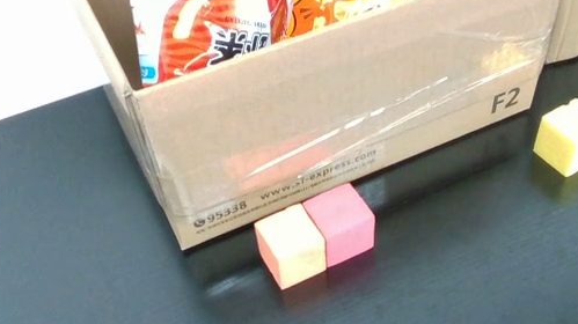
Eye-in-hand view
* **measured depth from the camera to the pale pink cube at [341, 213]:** 47.9 cm
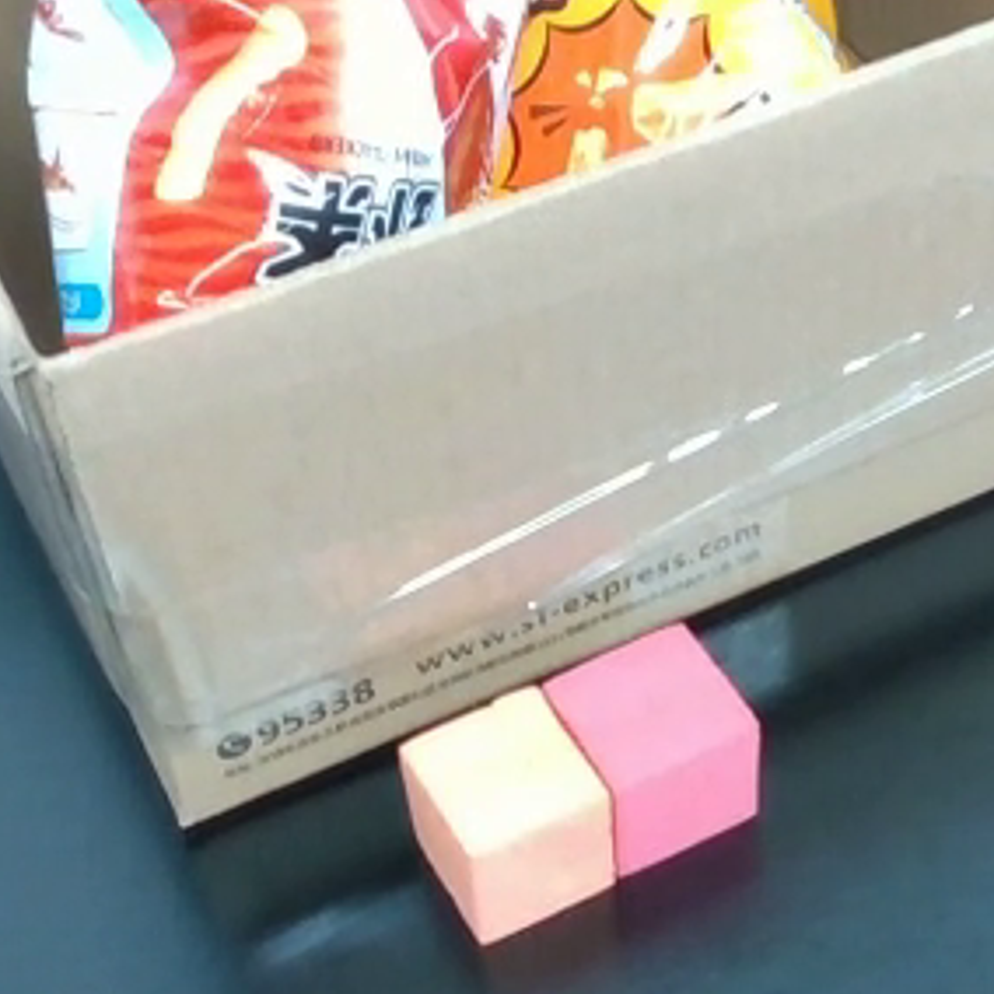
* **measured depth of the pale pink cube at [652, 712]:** 48.2 cm
